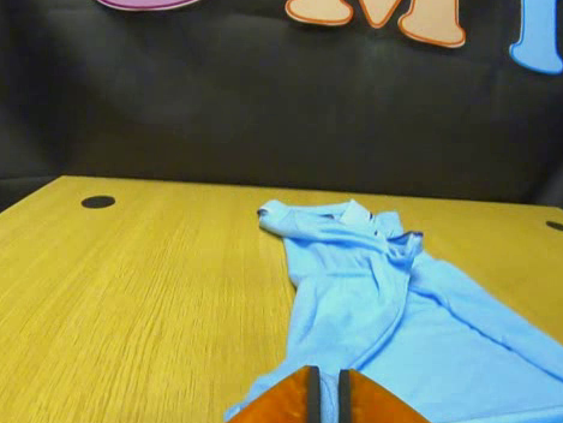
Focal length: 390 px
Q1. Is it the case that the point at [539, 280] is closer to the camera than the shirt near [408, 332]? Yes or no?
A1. No

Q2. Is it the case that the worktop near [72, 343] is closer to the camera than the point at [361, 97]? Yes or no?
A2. Yes

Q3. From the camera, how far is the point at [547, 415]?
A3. About 15.4cm

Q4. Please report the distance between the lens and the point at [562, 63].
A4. About 56.8cm

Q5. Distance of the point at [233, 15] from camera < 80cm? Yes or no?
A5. Yes

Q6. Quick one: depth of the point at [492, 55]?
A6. About 56.2cm

